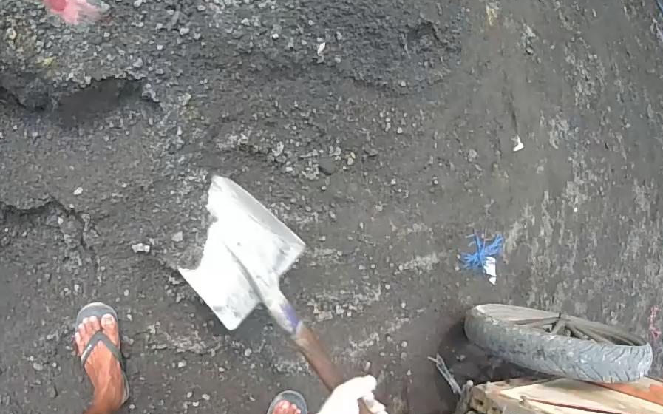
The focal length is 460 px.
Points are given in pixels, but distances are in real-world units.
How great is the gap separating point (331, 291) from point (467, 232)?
447mm

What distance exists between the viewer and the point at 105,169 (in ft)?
2.74

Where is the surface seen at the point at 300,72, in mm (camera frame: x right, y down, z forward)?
(-64, -314, 1031)

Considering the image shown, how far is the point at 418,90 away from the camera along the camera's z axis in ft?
4.03

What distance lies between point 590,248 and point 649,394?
2.441 feet

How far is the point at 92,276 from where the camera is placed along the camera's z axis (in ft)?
2.93

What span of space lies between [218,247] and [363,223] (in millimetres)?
419

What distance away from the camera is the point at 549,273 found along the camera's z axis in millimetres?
1404

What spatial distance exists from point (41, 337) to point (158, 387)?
31.4cm

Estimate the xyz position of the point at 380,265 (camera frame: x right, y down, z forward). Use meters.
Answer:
(0.132, 0.154, 1.212)

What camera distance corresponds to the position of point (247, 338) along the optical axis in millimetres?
1062

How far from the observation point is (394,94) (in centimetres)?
118.6

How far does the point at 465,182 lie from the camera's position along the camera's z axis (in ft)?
4.32

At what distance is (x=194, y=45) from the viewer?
2.738 ft

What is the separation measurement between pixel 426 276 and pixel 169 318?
0.70 meters

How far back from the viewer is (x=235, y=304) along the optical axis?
0.88 metres

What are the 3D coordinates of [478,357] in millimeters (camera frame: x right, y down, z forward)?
(463, 442, 1298)
